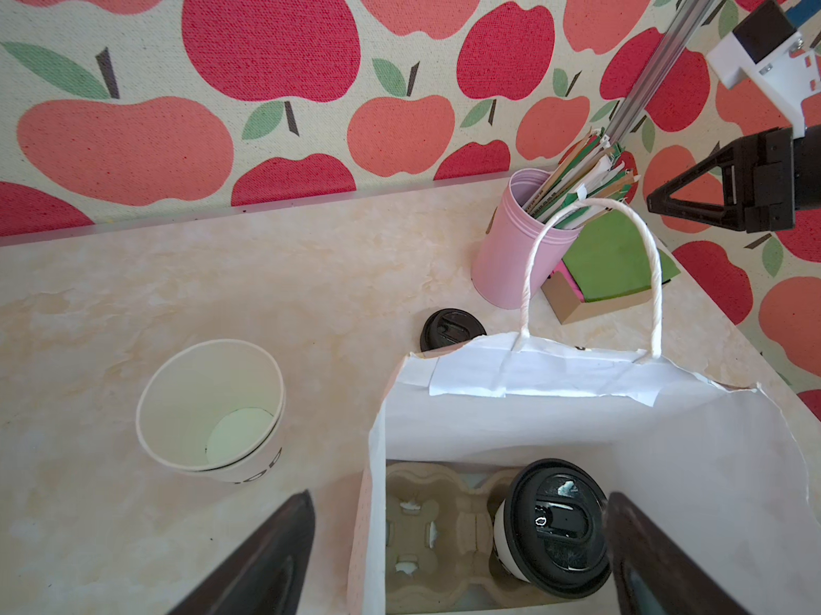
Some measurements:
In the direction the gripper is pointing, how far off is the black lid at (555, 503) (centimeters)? about 11.2 centimeters
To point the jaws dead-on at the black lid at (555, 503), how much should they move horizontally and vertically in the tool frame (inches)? 2.9 inches right; 6.1 inches down
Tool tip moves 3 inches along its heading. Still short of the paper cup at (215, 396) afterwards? yes
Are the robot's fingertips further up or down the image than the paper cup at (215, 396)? down
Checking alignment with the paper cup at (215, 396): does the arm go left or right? left
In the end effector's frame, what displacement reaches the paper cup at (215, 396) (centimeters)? 21.4 centimeters left; 11.7 centimeters down; 18.2 centimeters forward
